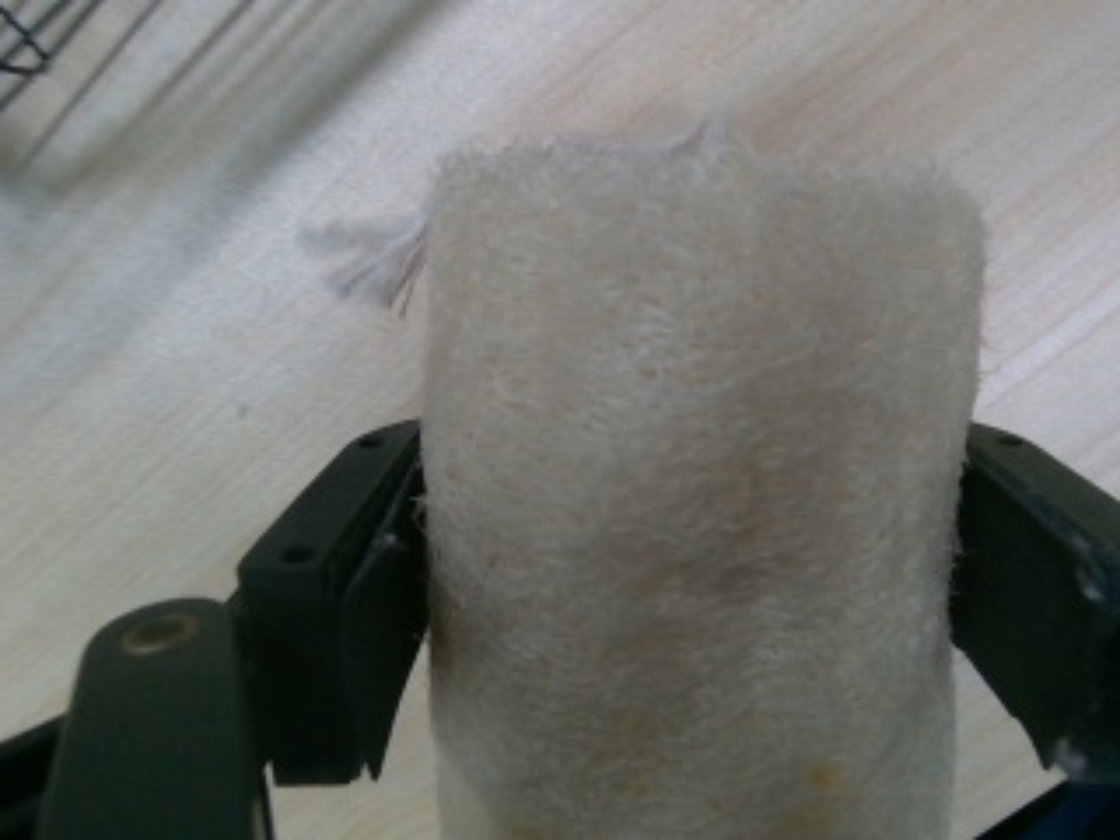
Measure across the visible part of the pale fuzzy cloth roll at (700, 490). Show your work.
True size ≈ 5.4 cm
Edges: (432, 490), (953, 490)
Size in the image = 953 − 432 = 521 px
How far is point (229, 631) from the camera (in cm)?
6.5
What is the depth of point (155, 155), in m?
0.107
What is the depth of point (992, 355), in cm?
12.8
